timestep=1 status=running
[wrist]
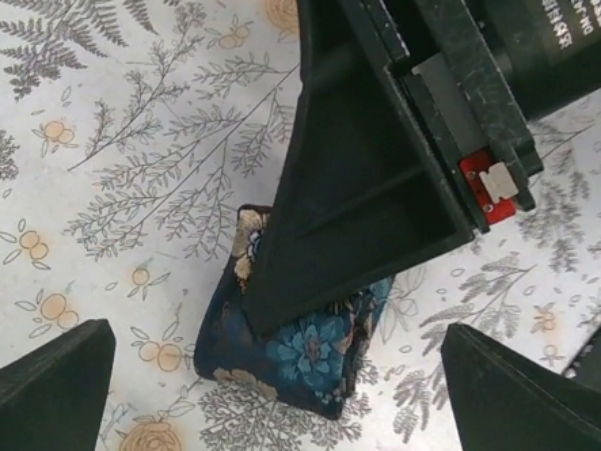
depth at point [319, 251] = 183mm
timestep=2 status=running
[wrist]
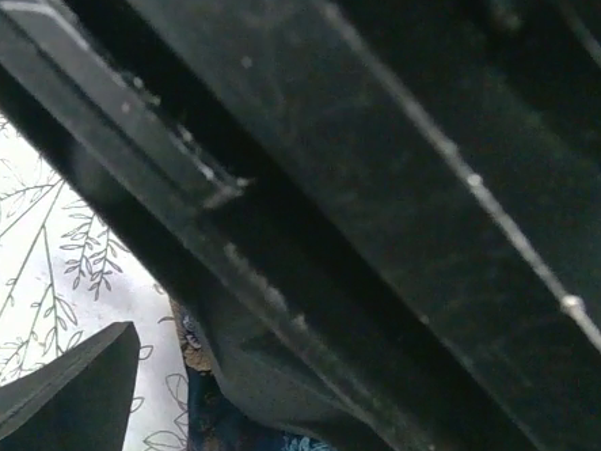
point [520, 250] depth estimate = 33mm
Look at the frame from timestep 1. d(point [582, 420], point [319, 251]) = 106mm
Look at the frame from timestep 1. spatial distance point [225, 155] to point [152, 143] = 39mm
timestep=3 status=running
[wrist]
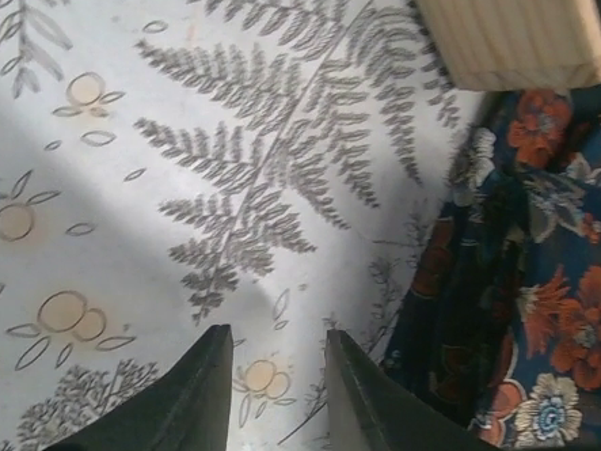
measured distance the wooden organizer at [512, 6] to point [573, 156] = 74mm
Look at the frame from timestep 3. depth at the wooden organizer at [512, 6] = 149mm
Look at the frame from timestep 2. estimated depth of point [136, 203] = 70mm
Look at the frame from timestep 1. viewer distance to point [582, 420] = 85mm
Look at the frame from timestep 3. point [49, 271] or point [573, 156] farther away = Point [573, 156]
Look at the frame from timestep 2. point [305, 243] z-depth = 50mm
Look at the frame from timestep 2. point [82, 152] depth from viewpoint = 62mm
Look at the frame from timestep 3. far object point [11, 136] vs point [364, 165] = Point [364, 165]
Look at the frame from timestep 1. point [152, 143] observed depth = 306mm
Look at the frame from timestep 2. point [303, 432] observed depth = 108mm
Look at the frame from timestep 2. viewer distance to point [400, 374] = 53mm
